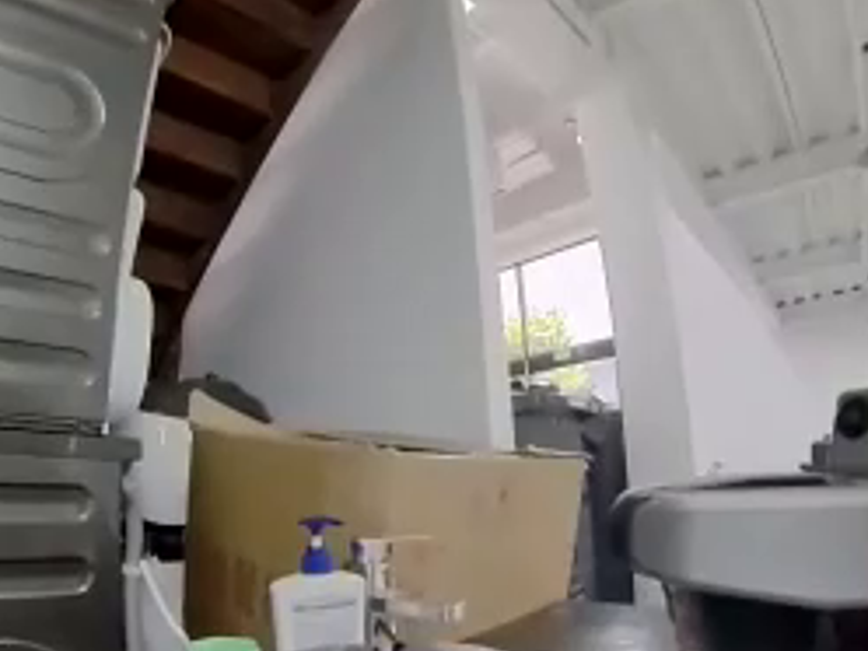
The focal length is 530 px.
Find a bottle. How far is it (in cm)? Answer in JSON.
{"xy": [316, 600], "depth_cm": 47.0}
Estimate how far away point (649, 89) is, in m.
2.389
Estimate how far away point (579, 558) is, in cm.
158.1
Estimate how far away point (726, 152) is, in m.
2.910
